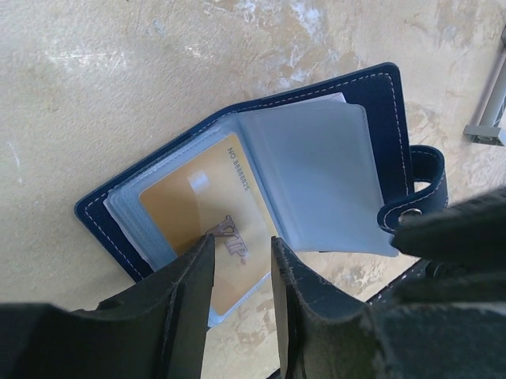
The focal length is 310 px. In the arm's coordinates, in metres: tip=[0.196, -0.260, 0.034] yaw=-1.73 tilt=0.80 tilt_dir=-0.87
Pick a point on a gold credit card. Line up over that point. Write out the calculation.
Gold credit card: pixel (211, 195)
Going straight down, the gripper lands at: (225, 232)
Error right in the picture ≈ -0.007 m
Error up in the picture ≈ 0.021 m
Picture right, in the arm's axes = (cos(yaw), sin(yaw)) = (cos(-1.73), sin(-1.73)) = (-0.159, -0.987)
Picture up, in the arm's axes = (-sin(yaw), cos(yaw)) = (0.987, -0.159)
Move = error right * picture right + error up * picture up = -0.007 * (-0.159, -0.987) + 0.021 * (0.987, -0.159) = (0.022, 0.004) m
Target = tip + move = (0.196, -0.260) + (0.022, 0.004) = (0.218, -0.256) m
Distance to move = sqrt(0.022^2 + 0.004^2) = 0.022 m
Lined up to begin with (within 0.02 m)? 0.022 >= 0.02, so no
